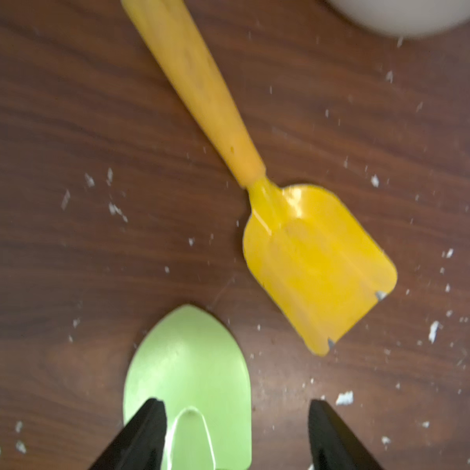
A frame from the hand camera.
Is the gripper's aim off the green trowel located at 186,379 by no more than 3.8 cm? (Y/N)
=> N
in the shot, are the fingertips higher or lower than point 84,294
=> The fingertips are lower in the shot.
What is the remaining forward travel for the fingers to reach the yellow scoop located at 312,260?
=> 3.4 in forward.
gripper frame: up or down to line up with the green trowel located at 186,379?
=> You'd move down.
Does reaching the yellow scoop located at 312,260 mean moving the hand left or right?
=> The yellow scoop located at 312,260? right.
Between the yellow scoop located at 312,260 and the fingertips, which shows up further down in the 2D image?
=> In the 2D image, the fingertips appear further down.
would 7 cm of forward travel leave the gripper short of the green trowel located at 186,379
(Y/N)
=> N
